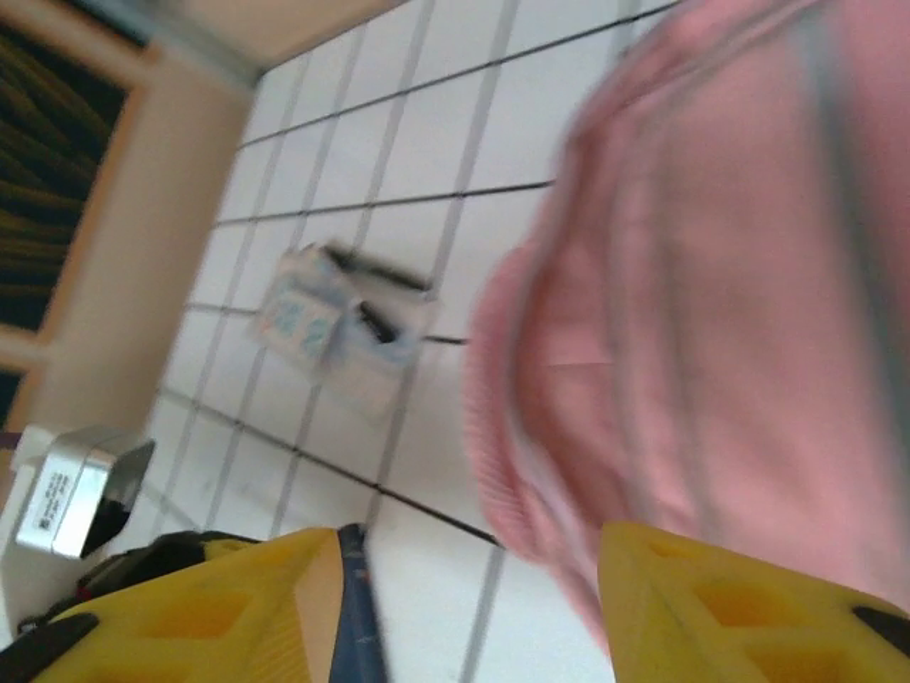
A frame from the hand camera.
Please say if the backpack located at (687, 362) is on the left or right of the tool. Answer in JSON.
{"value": "right"}
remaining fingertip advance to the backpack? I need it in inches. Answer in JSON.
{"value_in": 4.1}
